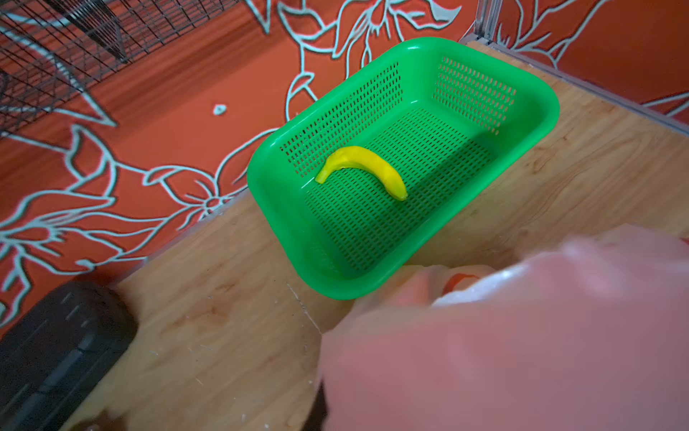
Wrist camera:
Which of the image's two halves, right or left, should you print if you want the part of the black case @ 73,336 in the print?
left

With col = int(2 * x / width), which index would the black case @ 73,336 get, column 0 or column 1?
column 0

